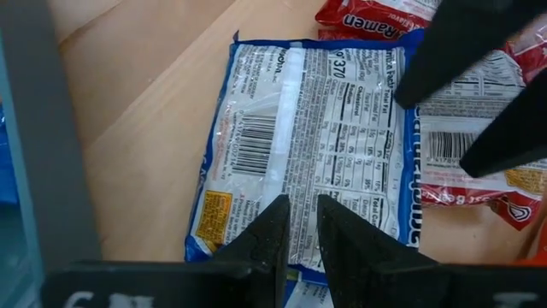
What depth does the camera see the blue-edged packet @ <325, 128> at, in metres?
0.140

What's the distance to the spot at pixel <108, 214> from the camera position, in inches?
5.8

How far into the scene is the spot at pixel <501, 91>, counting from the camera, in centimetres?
17.2

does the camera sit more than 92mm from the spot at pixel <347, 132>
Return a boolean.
True

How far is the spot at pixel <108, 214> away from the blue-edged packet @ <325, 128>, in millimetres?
124

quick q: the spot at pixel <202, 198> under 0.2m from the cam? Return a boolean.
True

